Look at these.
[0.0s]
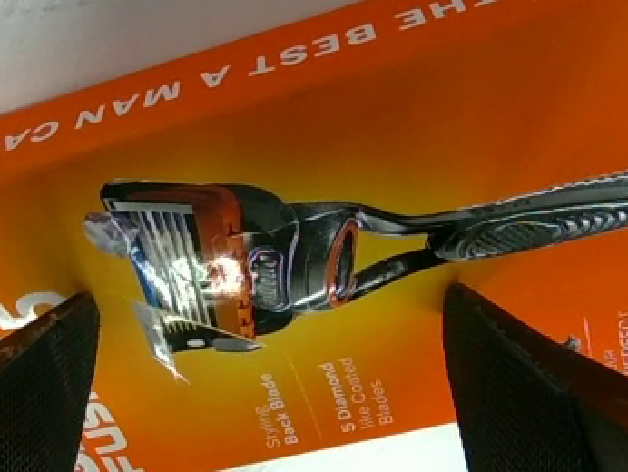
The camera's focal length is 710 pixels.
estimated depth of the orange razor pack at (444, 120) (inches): 5
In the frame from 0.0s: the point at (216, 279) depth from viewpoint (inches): 5
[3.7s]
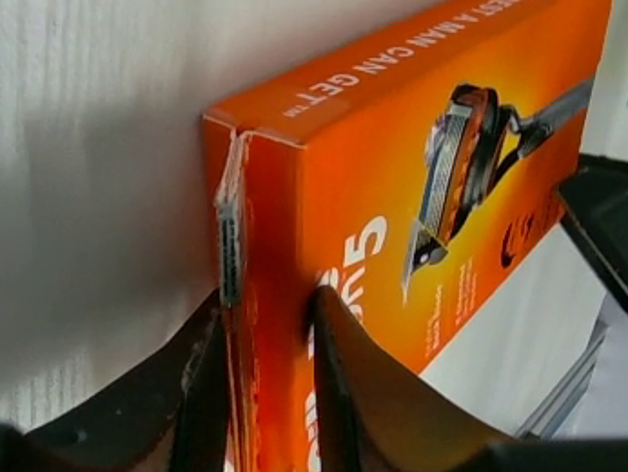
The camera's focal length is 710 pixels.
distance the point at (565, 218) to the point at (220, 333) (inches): 8
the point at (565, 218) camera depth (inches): 12
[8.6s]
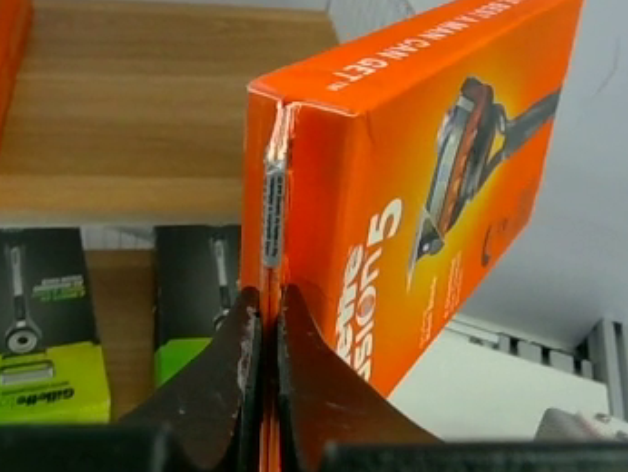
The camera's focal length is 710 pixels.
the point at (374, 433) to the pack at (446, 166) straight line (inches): 4
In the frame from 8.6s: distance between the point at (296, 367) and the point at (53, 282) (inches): 17
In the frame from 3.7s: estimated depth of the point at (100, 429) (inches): 3
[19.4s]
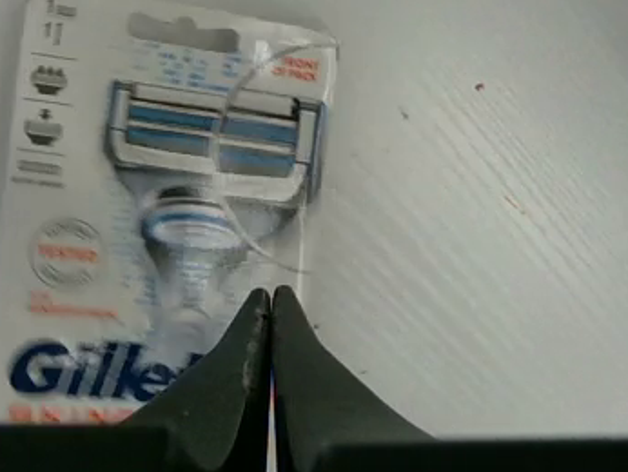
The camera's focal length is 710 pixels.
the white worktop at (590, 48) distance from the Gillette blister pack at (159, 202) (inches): 7
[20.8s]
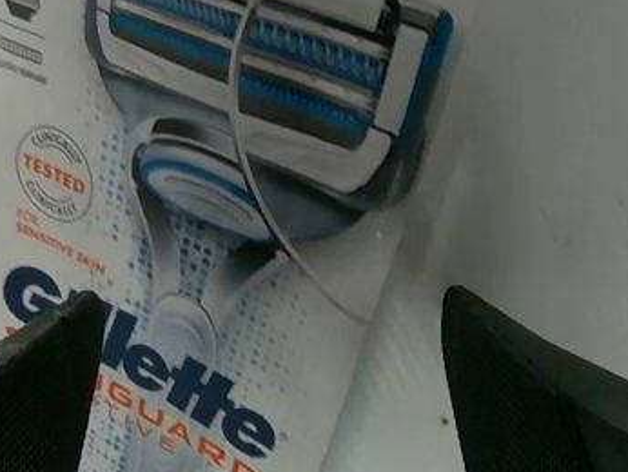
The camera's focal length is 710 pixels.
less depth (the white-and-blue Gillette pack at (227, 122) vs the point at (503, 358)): point at (503, 358)
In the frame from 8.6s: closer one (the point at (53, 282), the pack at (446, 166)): pack at (446, 166)
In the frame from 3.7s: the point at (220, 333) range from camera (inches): 5
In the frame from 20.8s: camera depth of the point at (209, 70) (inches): 6
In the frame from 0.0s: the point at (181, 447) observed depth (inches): 7
